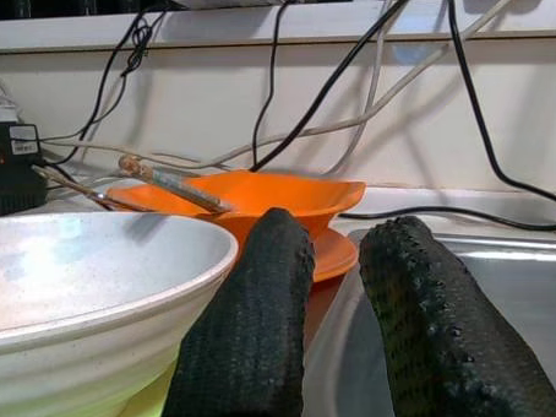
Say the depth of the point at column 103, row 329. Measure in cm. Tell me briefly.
About 13.7 cm from the camera.
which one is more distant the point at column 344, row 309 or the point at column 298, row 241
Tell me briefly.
The more distant is the point at column 344, row 309.
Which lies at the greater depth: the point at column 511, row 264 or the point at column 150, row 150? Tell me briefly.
The point at column 150, row 150.
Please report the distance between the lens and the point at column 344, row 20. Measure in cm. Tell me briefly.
About 52.2 cm from the camera.
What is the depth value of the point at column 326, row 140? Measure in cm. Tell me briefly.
Close to 57.3 cm.
